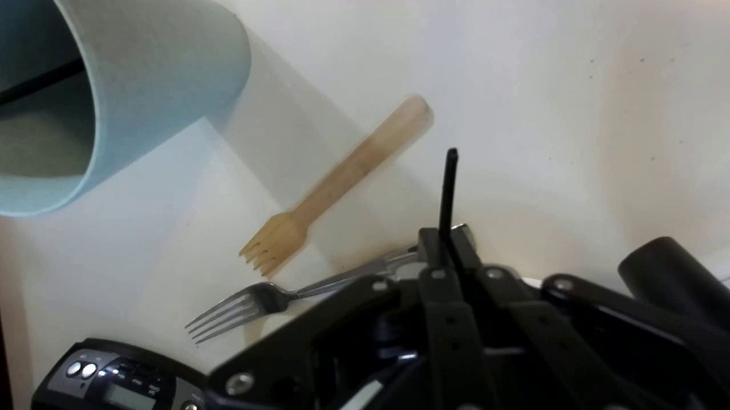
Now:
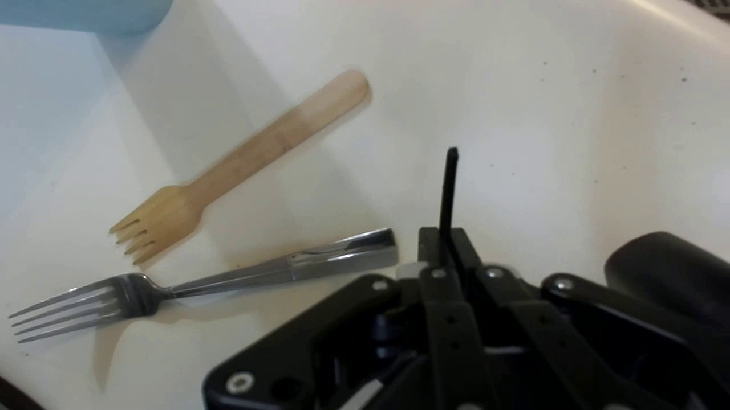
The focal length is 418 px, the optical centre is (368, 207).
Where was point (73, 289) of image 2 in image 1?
[222, 300]
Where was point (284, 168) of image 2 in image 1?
[367, 187]
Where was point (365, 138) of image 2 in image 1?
[432, 153]
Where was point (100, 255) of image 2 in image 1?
[236, 272]
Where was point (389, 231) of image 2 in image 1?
[464, 226]
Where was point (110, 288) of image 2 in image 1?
[248, 295]
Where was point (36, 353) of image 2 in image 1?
[205, 346]
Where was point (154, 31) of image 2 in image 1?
[241, 93]
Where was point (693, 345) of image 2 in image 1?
on the gripper
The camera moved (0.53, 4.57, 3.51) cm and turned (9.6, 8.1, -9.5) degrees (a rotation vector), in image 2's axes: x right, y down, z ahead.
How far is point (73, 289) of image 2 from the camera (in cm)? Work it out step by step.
Match in image 1: (222, 300)
Lens distortion: small
Corrected for the turn = (222, 300) rotated by (-9.6, -8.1, 9.5) degrees = (121, 352)
Parallax in y = 352 − 289 = 63 px
Pixels from centre = 352 − 207 = 145 px
Depth = (focal length × move down − pixels from centre × move ahead) / parallax = (418 × 4.57 − 145 × 3.51) / 63 = (1910.26 − 508.95) / 63 = 1401.31 / 63 = 22.2 cm
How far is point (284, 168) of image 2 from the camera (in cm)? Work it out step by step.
Match in image 1: (367, 187)
Lens distortion: small
Corrected for the turn = (367, 187) rotated by (-9.6, -8.1, 9.5) degrees = (305, 252)
Parallax in y = 252 − 168 = 84 px
Pixels from centre = 252 − 207 = 45 px
Depth = (focal length × move down − pixels from centre × move ahead) / parallax = (418 × 4.57 − 45 × 3.51) / 84 = (1910.26 − 157.95) / 84 = 1752.31 / 84 = 20.9 cm
